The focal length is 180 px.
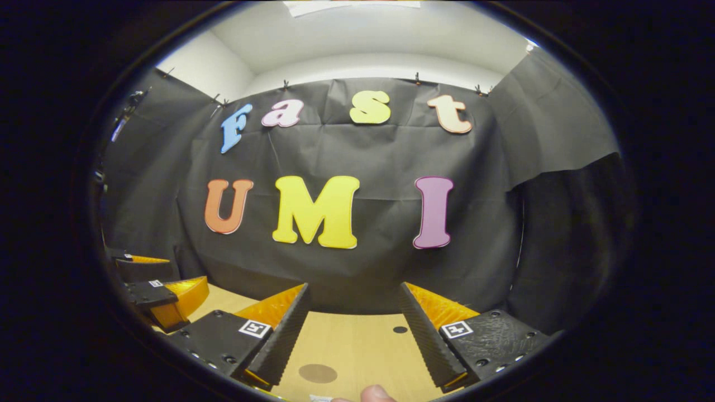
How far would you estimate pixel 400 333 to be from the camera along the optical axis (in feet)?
1.59

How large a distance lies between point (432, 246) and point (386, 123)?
655 mm

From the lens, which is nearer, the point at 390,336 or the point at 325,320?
the point at 390,336

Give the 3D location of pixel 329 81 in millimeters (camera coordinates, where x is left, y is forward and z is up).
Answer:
(174, 821, 852)

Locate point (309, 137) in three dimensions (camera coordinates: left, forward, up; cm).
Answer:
(22.5, 73.9, 35.4)

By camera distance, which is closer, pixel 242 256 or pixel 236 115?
pixel 242 256

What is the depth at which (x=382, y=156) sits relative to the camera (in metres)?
0.71

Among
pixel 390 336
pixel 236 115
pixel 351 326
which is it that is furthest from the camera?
pixel 236 115

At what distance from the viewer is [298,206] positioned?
66.4 centimetres

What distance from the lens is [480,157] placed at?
676 millimetres

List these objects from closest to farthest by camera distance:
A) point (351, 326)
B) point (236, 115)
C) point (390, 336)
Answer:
point (390, 336)
point (351, 326)
point (236, 115)

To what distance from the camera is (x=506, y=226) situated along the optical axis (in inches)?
23.29

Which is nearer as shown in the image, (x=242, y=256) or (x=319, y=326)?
(x=319, y=326)

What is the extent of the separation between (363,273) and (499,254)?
59.9 centimetres

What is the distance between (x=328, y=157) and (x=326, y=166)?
0.05 m

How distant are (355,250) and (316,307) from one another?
344 millimetres

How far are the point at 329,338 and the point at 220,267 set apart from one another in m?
0.59

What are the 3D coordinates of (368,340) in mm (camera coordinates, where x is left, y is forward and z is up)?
(-35, 445, -521)

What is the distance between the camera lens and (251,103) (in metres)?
0.80

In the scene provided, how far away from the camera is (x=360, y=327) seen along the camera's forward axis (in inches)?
21.02

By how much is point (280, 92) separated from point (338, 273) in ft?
3.84

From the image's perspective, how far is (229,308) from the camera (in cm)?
45.8

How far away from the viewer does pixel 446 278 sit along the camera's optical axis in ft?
1.98
